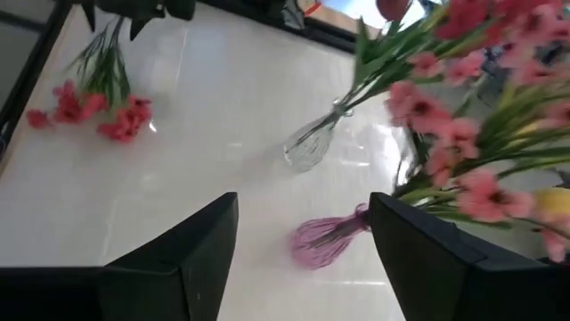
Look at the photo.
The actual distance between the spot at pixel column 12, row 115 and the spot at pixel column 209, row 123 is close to 261 millimeters.
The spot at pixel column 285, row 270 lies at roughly 429 millimeters from the camera.
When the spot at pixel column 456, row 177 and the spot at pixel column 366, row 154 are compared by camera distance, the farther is the spot at pixel column 366, row 154.
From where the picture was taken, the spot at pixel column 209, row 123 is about 498 millimeters away.
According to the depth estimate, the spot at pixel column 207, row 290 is 72 millimeters from the camera.
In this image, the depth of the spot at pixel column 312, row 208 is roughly 499 millimeters.
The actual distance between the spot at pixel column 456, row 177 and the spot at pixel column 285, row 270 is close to 286 millimeters.
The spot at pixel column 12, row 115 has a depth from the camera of 381 millimeters.
